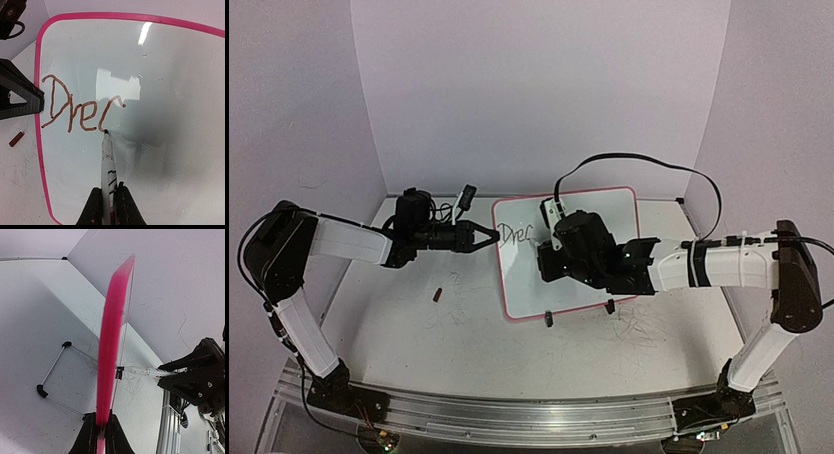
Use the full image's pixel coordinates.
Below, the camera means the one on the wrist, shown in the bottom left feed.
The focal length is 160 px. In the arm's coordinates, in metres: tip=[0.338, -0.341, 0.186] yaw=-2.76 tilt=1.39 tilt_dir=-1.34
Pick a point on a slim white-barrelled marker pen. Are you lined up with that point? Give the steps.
Slim white-barrelled marker pen: pixel (141, 371)
Going straight down, the gripper lands at: (25, 446)
Offset right in the image ≈ 0.050 m
Offset up in the image ≈ 0.066 m
Image right, in the arm's axes = (cos(yaw), sin(yaw)) = (cos(-2.76), sin(-2.76)) = (-0.928, -0.372)
Image up, in the arm's axes = (-sin(yaw), cos(yaw)) = (0.372, -0.928)
Move = offset right × image right + offset up × image up = 0.050 × (-0.928, -0.372) + 0.066 × (0.372, -0.928) = (-0.022, -0.080) m
Target = tip + move = (0.338, -0.341) + (-0.022, -0.080) = (0.316, -0.421) m
Length of the move = √((-0.022)² + (-0.080)²) = 0.083 m
Lined up (within 0.02 m)? 0.083 ≥ 0.02, so no
